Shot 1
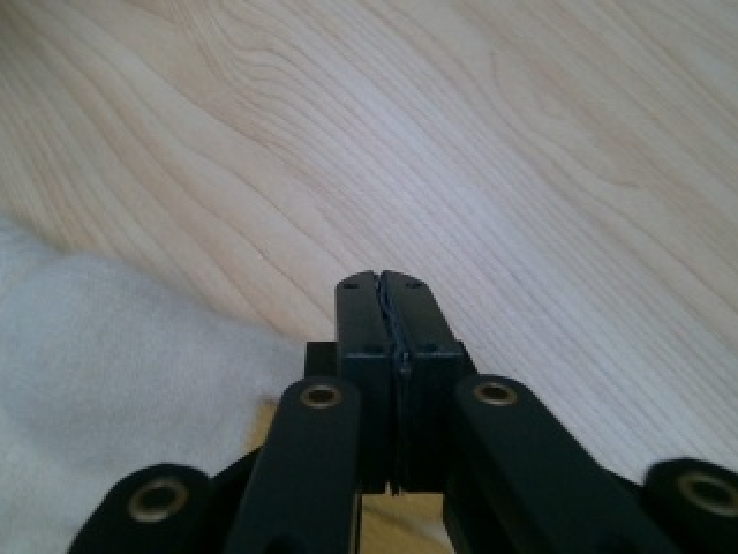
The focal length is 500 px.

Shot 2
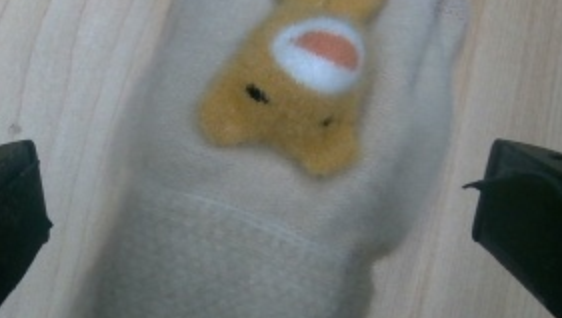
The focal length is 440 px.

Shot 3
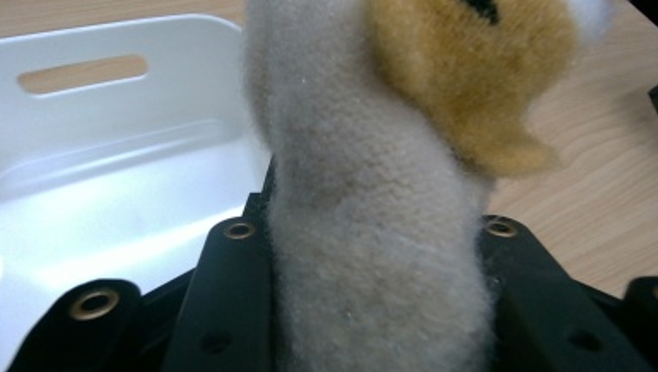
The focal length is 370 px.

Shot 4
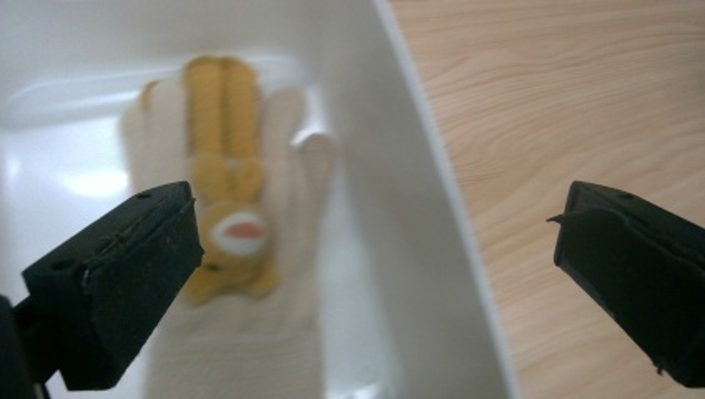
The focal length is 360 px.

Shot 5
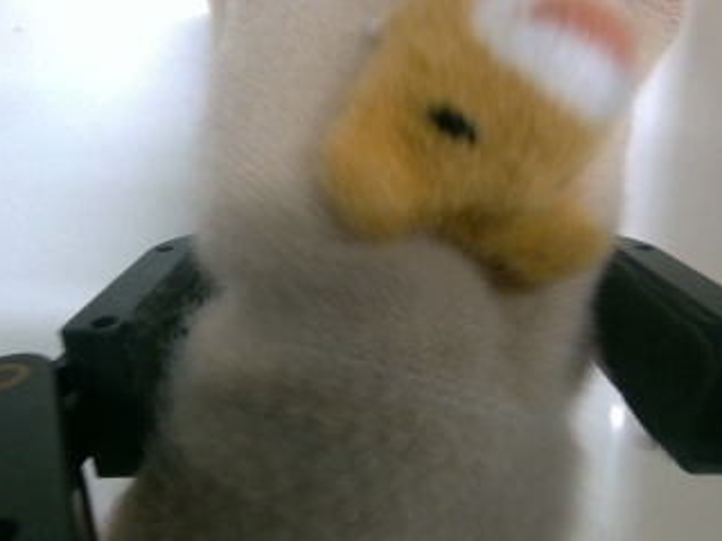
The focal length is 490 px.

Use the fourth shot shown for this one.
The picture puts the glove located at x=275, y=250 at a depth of 19.9 centimeters.
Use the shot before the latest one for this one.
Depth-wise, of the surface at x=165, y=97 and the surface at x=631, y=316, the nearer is the surface at x=631, y=316.
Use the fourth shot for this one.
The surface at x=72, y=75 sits 20.4 centimeters from the camera.
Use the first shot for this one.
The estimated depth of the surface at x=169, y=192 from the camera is 18.1 centimeters.
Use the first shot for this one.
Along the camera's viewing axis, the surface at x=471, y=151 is 18.8 centimeters out.
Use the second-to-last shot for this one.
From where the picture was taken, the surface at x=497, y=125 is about 27.0 centimeters away.
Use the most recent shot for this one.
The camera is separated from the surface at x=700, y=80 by 14.4 centimeters.
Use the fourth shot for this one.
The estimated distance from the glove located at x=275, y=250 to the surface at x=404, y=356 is 9.7 centimeters.
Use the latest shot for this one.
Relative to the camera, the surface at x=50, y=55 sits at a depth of 10.5 centimeters.
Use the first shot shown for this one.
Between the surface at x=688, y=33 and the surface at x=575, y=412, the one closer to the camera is the surface at x=575, y=412.
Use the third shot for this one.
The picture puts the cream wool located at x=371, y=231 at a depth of 6.4 centimeters.
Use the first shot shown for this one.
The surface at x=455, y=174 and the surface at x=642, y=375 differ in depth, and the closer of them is the surface at x=642, y=375.
